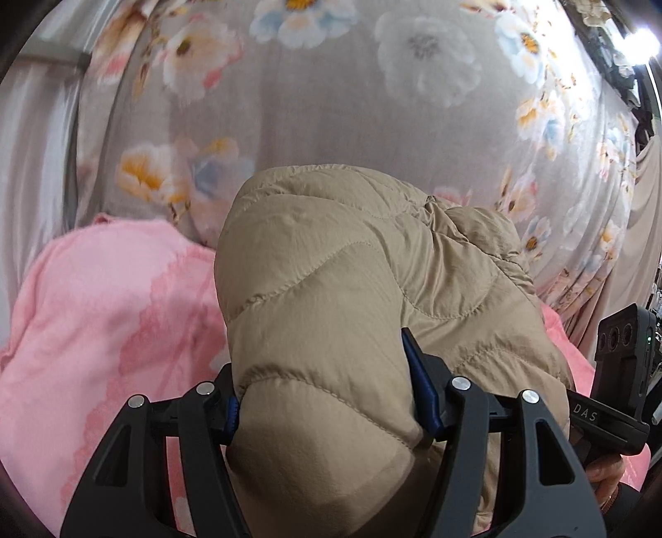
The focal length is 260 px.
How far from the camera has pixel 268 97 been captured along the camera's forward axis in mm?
336

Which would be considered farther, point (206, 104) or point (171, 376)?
point (206, 104)

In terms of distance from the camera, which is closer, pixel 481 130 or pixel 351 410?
pixel 351 410

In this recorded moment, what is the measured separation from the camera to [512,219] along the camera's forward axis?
1.879 feet

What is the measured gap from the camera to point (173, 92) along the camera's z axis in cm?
29.8

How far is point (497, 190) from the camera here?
19.25 inches

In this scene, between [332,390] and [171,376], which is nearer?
[332,390]

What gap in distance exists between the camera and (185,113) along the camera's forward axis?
0.328 meters

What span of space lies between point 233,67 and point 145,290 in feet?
1.251

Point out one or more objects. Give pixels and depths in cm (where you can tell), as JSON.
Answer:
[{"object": "grey floral cloth", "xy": [372, 104], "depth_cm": 35.2}, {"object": "tan quilted puffer jacket", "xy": [356, 298], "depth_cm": 8.8}, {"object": "pink blanket", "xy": [104, 331]}]

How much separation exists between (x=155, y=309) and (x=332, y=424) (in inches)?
14.00

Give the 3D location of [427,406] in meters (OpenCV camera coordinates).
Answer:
(0.030, 0.043, 0.067)

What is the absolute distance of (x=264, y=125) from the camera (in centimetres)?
36.4

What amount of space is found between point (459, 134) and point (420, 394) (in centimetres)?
48.4

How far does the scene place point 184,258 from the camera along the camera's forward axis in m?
0.429

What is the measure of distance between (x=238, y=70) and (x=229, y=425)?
45.7 cm

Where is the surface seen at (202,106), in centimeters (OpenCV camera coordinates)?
(-22.0, -27.7, 32.7)

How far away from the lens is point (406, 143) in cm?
39.3
